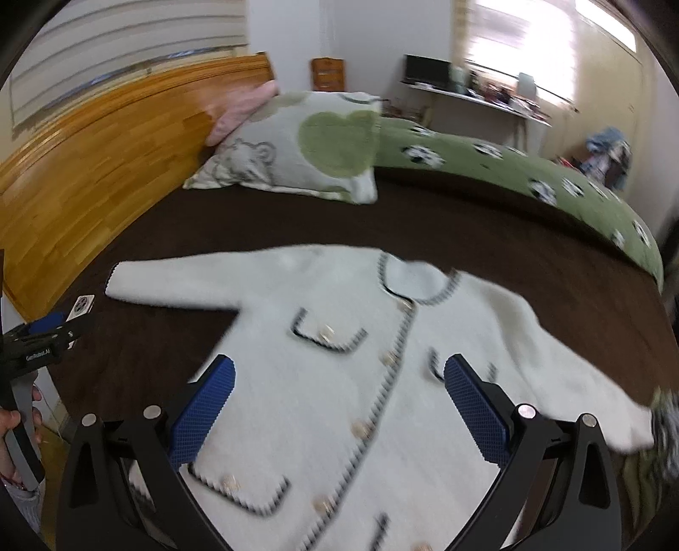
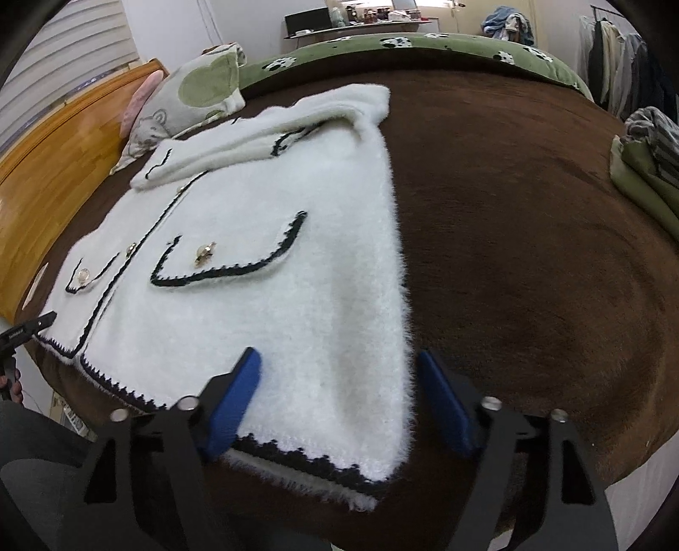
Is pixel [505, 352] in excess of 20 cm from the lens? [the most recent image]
no
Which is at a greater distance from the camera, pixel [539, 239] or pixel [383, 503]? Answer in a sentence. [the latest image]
Depth comparison of pixel [539, 239] and pixel [383, 503]: the farther is pixel [539, 239].
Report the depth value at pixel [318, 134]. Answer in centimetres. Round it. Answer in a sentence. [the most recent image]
From the look of it, pixel [318, 134] is 29 cm from the camera.
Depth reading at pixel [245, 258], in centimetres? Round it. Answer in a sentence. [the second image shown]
In camera coordinates, pixel [245, 258] has a depth of 16 cm.
